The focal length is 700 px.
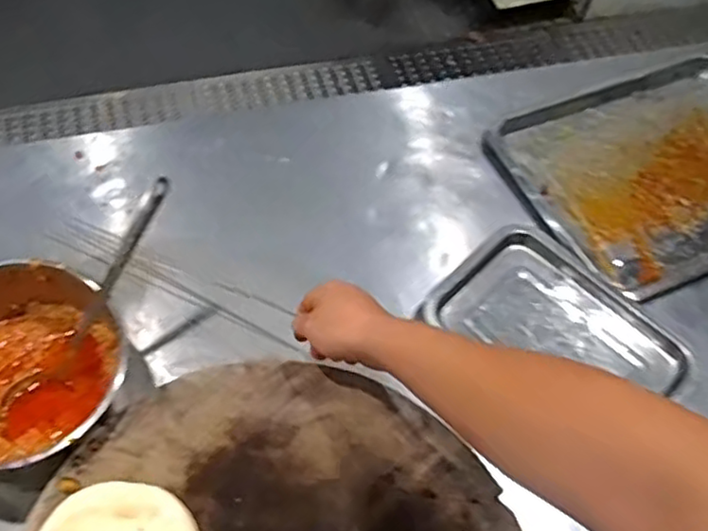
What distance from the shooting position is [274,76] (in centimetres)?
203.1

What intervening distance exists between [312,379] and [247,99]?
1476mm

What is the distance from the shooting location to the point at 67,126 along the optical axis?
6.081 ft

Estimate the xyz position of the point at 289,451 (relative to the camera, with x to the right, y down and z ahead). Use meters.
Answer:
(-0.056, 0.160, 0.590)

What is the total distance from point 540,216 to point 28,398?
1.961ft

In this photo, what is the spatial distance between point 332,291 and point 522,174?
35.5 cm

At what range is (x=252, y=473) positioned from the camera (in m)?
0.58

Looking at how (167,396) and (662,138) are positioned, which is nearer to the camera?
(167,396)

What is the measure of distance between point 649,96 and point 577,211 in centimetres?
23.4

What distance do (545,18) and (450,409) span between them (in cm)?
211.9

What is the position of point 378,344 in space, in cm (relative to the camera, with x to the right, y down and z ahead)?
(1.8, 6.1, 53.7)

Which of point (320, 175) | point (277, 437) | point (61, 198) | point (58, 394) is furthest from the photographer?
point (320, 175)

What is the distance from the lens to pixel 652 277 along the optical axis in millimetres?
814

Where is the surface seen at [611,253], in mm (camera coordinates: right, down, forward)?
(300, -14, 832)

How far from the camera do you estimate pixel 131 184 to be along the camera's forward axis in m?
0.82

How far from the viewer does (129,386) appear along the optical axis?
0.69 metres

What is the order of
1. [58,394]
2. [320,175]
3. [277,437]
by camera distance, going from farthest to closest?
[320,175] > [58,394] > [277,437]

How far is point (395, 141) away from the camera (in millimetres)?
905

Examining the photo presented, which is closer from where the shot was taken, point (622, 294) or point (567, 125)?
point (622, 294)

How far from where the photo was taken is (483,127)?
35.78 inches

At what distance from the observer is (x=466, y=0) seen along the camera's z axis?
7.460 ft

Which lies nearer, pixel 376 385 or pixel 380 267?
pixel 376 385

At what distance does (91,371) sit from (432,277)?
38.4cm
